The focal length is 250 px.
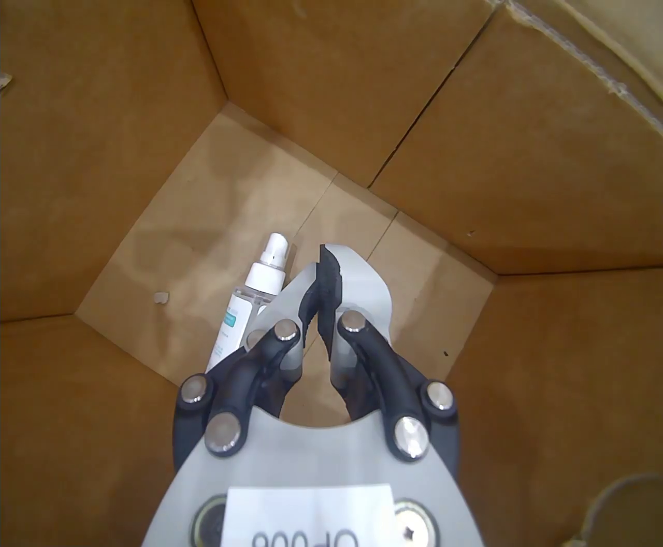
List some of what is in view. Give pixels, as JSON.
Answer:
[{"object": "spray", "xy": [247, 304]}]

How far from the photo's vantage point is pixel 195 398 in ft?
0.215

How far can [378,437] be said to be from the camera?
60 millimetres

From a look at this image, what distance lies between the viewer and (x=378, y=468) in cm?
5.6

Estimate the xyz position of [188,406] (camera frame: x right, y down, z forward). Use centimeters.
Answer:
(-3.7, 3.9, 6.4)

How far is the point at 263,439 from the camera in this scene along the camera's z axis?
6.0 centimetres

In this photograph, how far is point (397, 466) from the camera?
57mm

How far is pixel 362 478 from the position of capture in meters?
0.055

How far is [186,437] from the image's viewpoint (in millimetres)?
61

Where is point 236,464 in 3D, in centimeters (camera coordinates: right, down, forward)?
(-2.1, 4.8, 5.6)

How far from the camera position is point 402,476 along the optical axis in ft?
0.182
